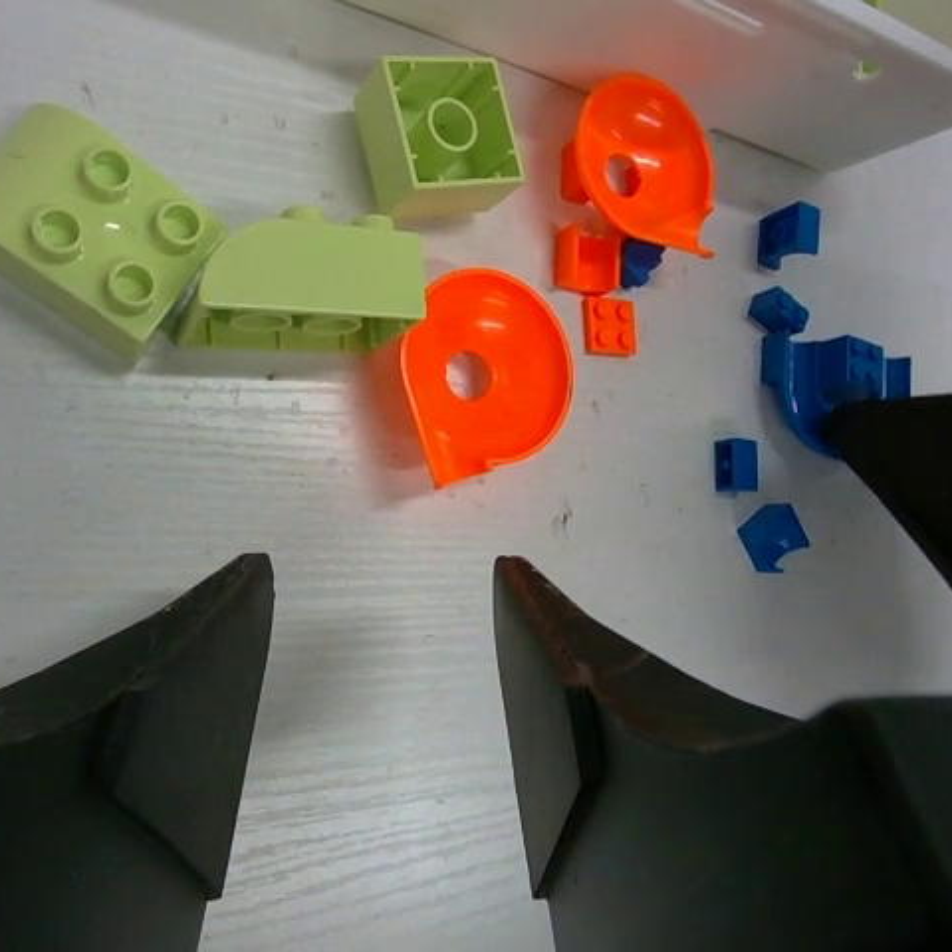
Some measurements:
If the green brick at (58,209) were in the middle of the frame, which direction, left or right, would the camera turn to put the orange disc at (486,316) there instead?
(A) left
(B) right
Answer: (B) right
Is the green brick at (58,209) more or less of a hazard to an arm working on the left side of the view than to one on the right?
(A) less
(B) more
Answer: (B) more
